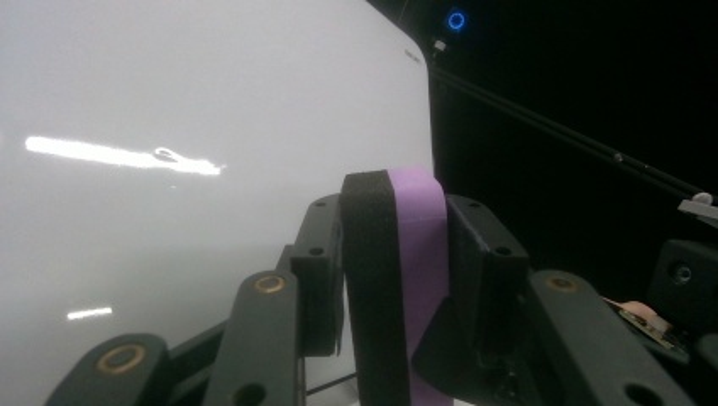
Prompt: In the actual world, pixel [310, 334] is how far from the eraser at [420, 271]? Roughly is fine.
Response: ~33 mm

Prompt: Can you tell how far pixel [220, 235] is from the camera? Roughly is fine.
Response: ~183 mm

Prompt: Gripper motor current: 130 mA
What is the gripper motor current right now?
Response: The gripper motor current is 130 mA.

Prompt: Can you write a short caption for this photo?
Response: A robot gripper holds a block with a dark side and a purple side near a glossy white surface.

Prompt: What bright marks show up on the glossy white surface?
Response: Bright white streaks of reflected light show on it.

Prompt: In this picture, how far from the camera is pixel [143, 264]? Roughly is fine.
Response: ~154 mm

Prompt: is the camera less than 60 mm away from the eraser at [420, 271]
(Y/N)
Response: N

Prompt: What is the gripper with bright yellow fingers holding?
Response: The gripper's fingers are actually dark grey or black, not yellow, and they hold a two-coloured block.

